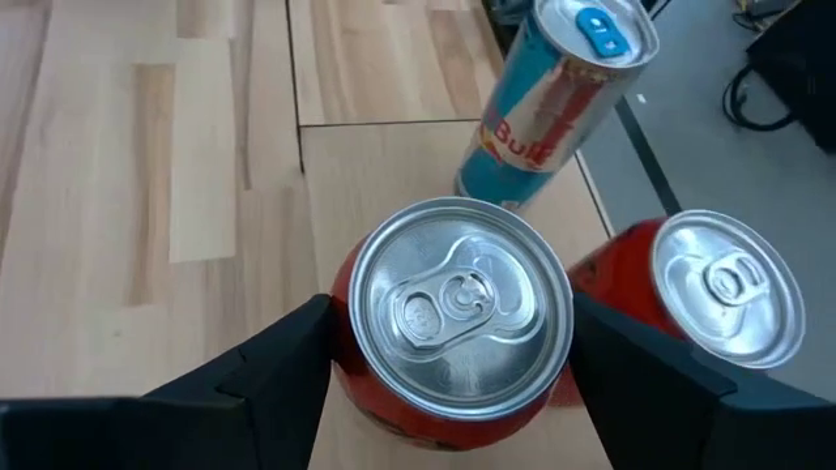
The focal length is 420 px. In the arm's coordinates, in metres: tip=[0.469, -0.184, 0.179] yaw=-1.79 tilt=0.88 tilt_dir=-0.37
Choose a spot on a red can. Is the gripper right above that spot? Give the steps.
Red can: at (450, 307)
Going straight down, the gripper lands at: (454, 309)
Offset right in the image ≈ -0.004 m
Offset up in the image ≈ -0.004 m
Image right, in the arm's axes = (cos(yaw), sin(yaw)) = (cos(-1.79), sin(-1.79)) = (-0.217, -0.976)
Image up, in the arm's axes = (-sin(yaw), cos(yaw)) = (0.976, -0.217)
Move = offset right × image right + offset up × image up = -0.004 × (-0.217, -0.976) + (-0.004) × (0.976, -0.217) = (-0.003, 0.005) m
Goal = tip + move = (0.469, -0.184) + (-0.003, 0.005) = (0.466, -0.179) m
Length of the move = √((-0.003)² + 0.005²) = 0.006 m
Lined up (within 0.02 m)? 0.006 < 0.02, so yes
